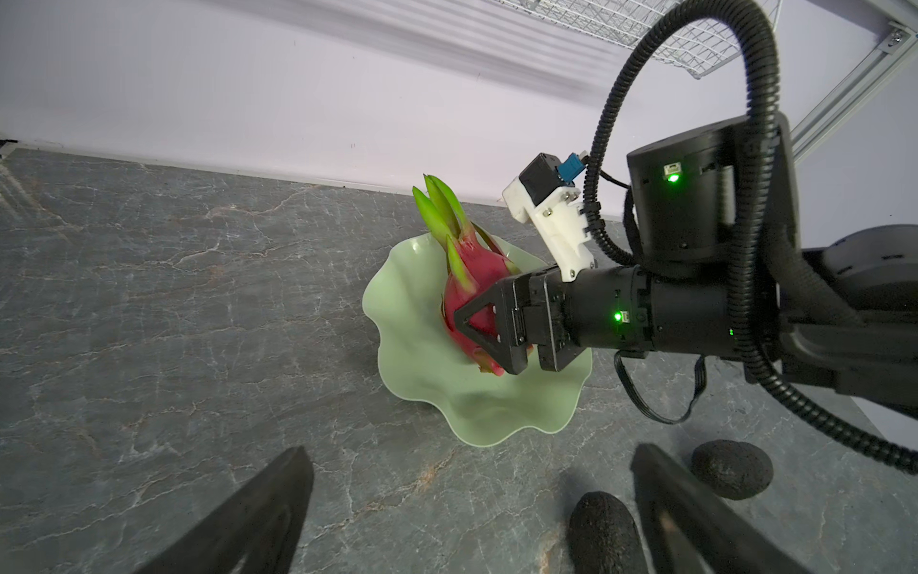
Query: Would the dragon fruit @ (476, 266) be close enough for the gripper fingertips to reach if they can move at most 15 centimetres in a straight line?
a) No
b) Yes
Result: a
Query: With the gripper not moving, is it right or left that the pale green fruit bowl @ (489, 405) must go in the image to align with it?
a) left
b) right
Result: a
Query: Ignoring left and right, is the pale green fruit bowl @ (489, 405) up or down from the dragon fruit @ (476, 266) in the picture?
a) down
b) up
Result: a
